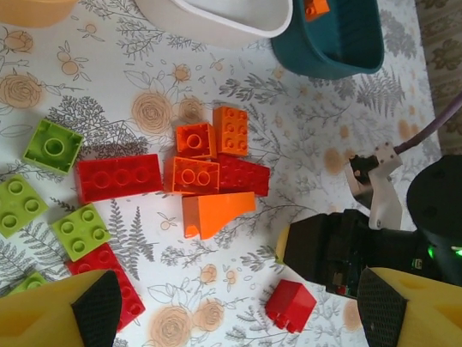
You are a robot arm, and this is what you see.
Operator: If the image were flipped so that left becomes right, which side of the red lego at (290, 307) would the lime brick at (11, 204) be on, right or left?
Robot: right
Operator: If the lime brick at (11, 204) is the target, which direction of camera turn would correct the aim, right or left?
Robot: left
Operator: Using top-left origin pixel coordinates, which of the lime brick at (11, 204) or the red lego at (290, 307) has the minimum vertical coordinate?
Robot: the lime brick
